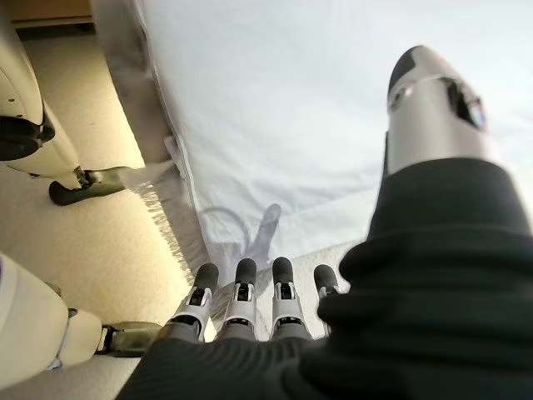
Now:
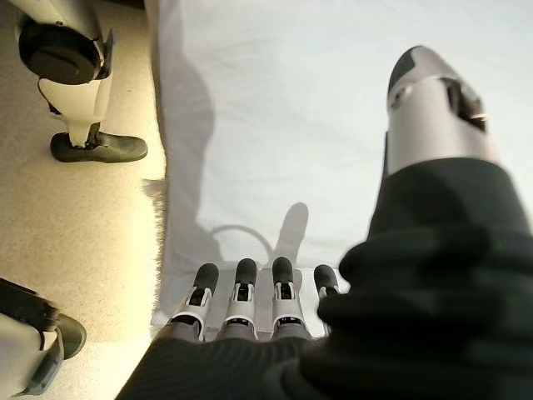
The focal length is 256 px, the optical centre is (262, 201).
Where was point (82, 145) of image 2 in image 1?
[78, 186]
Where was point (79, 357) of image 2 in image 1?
hidden
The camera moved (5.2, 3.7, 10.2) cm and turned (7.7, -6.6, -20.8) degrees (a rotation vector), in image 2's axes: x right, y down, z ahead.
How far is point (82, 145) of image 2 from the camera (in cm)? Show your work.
In image 1: (78, 186)
Lens distortion: small
Corrected for the turn = (78, 186) rotated by (-7.7, 6.6, 20.8) degrees = (131, 165)
Disparity in x = 131 − 82 = 49 px
Pixels from centre = 131 − 262 = -131 px
Depth = (focal length × move right − pixels from centre × move ahead) ÷ disparity = (256 × 5.2 − (-131) × 10.2) ÷ 49 = (1331.2 − (-1336.2)) ÷ 49 = 2667.4 ÷ 49 = 54.4 cm
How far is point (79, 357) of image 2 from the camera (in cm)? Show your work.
In image 1: hidden, so can't triangulate
Estimated depth ≈ 41.6 cm
